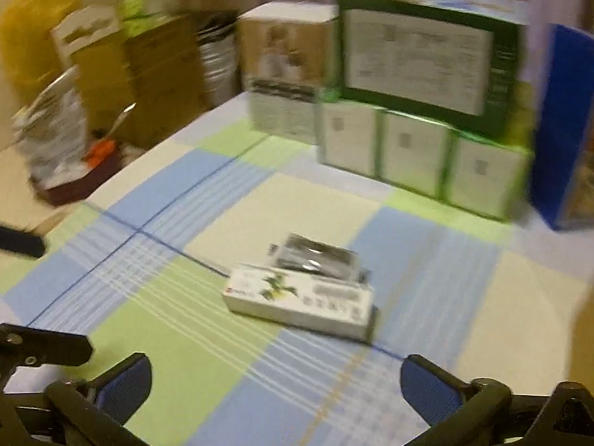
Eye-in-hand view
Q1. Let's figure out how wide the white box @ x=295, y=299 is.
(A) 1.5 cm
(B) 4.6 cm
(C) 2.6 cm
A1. (B)

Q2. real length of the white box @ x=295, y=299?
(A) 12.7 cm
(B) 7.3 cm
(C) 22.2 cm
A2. (A)

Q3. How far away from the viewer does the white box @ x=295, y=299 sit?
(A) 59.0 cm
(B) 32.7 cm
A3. (B)

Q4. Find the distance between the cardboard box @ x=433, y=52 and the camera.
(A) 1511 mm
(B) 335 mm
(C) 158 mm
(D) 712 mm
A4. (B)

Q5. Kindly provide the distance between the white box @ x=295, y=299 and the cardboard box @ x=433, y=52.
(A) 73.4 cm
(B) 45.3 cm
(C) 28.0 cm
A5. (C)

